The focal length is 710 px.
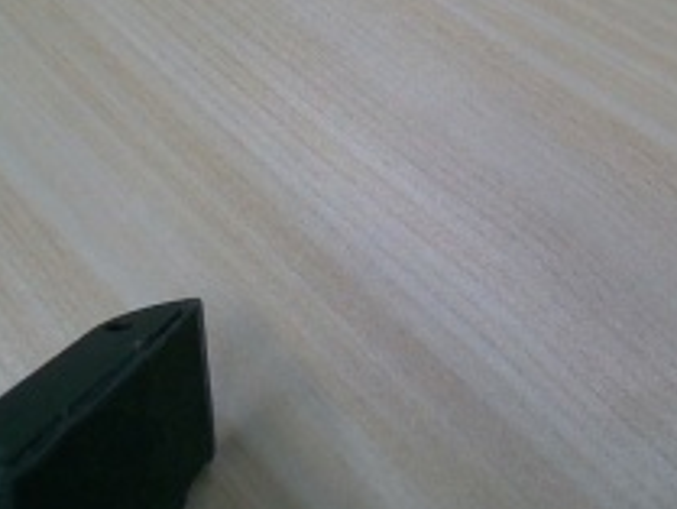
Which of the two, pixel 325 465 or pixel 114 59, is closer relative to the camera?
pixel 325 465

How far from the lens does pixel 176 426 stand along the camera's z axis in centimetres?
7.6

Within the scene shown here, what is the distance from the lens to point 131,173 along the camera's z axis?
0.422 feet

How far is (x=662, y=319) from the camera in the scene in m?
0.100

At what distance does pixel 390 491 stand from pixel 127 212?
6.4 cm

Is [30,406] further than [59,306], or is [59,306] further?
[59,306]

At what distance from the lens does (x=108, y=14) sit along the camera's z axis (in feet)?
0.488

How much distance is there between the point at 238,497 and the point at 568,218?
65 mm

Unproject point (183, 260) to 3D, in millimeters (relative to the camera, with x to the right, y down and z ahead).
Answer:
(-24, 1, 119)

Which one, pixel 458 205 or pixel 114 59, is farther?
pixel 114 59

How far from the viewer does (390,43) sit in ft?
0.442

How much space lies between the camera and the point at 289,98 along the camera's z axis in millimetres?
132

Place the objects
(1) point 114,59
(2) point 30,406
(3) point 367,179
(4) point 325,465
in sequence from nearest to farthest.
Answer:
(2) point 30,406 < (4) point 325,465 < (3) point 367,179 < (1) point 114,59

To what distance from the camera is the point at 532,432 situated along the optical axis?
0.096 m

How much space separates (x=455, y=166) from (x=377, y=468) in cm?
5.2

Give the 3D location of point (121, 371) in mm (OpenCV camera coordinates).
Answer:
(-19, 10, 66)

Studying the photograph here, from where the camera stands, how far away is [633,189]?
0.112m

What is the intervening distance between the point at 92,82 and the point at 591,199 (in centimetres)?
9.3

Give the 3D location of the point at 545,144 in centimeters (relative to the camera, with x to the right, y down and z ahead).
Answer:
(3.6, -1.9, 11.9)

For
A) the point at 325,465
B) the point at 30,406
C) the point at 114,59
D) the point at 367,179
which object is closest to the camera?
the point at 30,406

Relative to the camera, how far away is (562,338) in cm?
10.2

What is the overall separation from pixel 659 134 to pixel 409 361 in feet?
0.196

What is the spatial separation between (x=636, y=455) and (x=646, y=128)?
0.191ft
